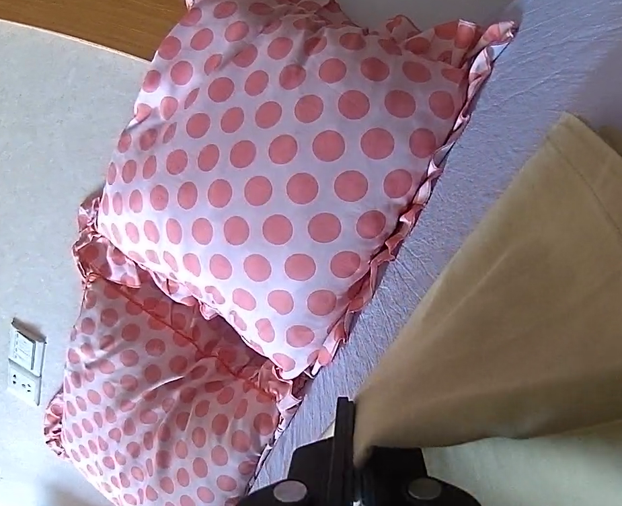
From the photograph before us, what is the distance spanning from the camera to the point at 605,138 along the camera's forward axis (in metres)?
0.150

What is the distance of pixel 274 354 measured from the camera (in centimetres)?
43.5

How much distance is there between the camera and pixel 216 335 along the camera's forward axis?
1.974 ft

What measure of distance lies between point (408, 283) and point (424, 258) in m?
0.024

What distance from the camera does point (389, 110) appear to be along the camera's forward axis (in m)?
0.349

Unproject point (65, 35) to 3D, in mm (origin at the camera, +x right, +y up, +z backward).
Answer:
(-393, 353, -504)

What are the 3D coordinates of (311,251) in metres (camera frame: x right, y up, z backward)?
(0.000, 0.002, -0.380)

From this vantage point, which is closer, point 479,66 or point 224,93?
point 479,66

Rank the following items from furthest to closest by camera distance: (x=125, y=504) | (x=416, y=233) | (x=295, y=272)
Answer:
(x=125, y=504) > (x=295, y=272) > (x=416, y=233)

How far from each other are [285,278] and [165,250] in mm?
156

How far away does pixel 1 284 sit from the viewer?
61.5 centimetres

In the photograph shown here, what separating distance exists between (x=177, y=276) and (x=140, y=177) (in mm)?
125

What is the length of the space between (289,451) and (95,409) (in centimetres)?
37.6

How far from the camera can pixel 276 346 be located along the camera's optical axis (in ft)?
1.395

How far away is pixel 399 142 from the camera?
349 mm

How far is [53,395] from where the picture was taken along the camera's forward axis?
67.4 cm

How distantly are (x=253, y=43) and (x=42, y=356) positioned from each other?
0.655 m

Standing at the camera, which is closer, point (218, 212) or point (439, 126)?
point (439, 126)

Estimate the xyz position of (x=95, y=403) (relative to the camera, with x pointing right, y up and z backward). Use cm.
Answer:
(-35.6, -22.8, -57.2)

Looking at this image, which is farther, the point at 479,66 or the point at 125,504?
the point at 125,504

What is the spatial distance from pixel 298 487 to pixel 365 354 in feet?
0.841

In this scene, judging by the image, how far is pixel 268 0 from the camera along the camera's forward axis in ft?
1.384

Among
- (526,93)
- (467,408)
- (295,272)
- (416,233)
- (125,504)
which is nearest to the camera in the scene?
(467,408)
